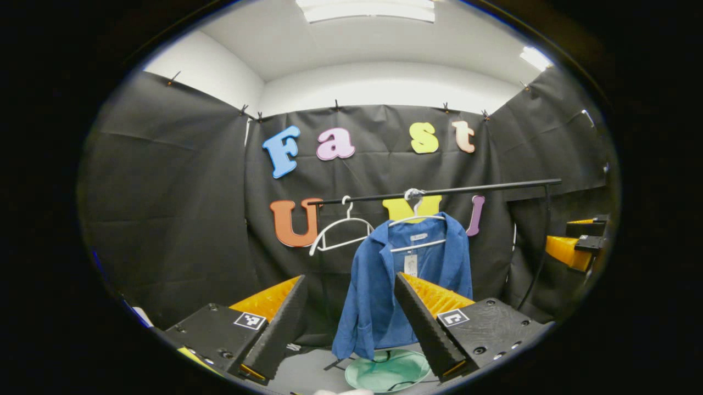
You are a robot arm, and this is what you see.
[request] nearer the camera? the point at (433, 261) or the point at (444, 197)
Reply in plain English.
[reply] It's the point at (433, 261).
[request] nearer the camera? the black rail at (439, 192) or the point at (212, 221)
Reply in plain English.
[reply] It's the black rail at (439, 192).
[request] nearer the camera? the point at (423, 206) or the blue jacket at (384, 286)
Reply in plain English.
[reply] It's the blue jacket at (384, 286).
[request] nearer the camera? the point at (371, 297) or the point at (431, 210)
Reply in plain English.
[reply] It's the point at (371, 297).
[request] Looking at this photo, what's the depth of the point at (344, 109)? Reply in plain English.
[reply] It's roughly 993 mm from the lens.
